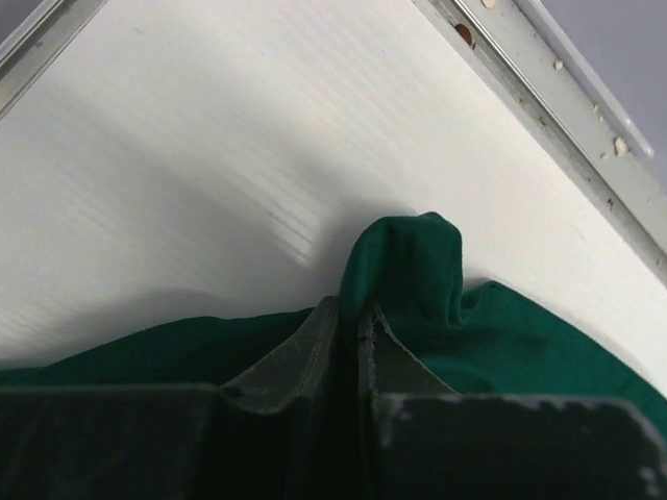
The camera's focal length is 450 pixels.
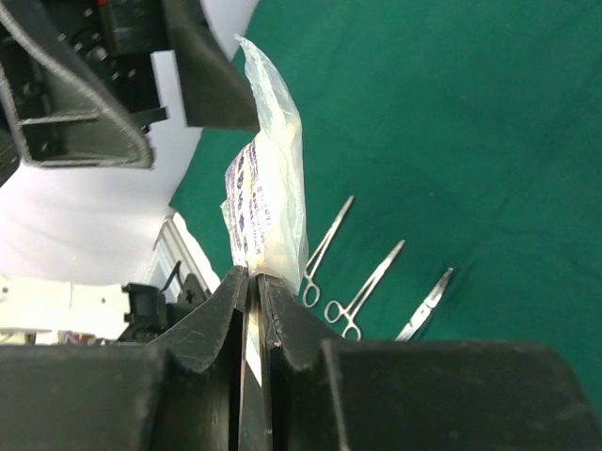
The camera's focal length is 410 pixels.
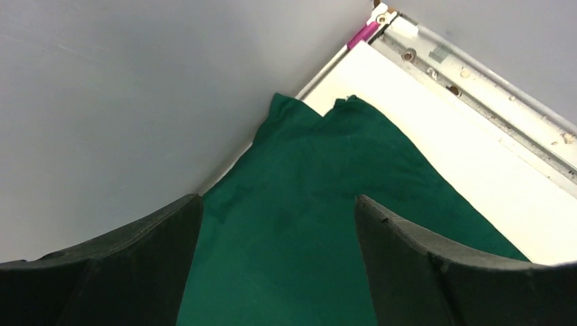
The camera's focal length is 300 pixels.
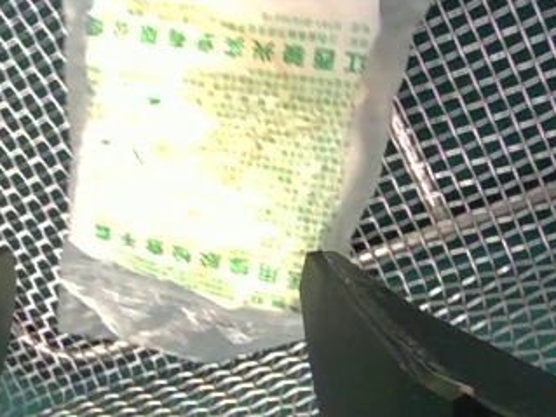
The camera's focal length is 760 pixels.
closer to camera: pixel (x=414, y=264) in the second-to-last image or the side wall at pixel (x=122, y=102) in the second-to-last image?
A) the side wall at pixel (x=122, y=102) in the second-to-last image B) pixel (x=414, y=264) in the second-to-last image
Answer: B) pixel (x=414, y=264) in the second-to-last image
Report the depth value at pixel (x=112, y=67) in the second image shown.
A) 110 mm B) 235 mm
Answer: B) 235 mm
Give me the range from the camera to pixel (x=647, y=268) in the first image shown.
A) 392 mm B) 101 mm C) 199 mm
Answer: C) 199 mm
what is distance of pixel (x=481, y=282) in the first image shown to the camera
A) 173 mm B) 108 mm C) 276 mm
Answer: A) 173 mm
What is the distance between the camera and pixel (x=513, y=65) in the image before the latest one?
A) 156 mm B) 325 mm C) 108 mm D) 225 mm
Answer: D) 225 mm
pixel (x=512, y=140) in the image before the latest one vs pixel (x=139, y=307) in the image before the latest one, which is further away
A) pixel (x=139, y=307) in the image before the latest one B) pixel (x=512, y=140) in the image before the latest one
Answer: B) pixel (x=512, y=140) in the image before the latest one
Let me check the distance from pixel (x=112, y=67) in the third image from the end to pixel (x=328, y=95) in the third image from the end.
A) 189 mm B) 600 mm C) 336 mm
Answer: C) 336 mm
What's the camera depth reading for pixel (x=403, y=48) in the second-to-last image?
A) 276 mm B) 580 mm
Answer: A) 276 mm
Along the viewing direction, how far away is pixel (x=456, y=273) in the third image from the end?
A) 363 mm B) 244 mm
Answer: A) 363 mm
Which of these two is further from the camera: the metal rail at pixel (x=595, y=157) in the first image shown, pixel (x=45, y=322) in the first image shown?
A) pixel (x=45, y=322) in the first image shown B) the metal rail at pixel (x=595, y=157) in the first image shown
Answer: B) the metal rail at pixel (x=595, y=157) in the first image shown
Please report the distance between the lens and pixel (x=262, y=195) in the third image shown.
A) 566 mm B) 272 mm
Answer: B) 272 mm
